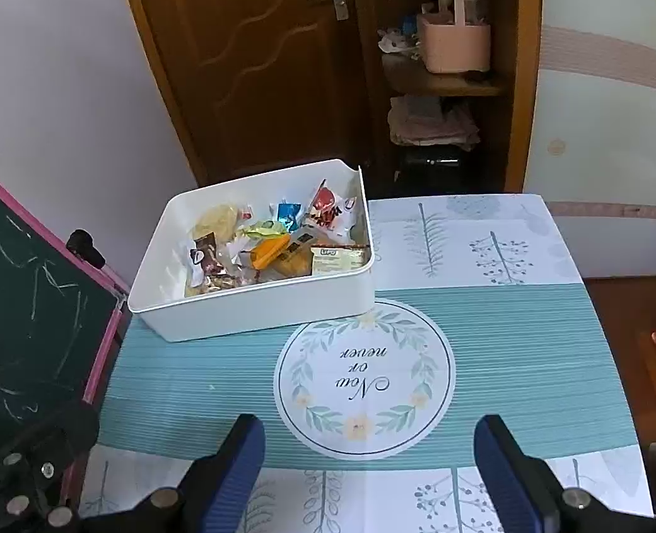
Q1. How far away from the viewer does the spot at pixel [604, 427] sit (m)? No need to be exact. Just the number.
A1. 0.30

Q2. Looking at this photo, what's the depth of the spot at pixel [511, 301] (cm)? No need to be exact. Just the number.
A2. 44

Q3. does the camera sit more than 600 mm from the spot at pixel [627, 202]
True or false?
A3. true

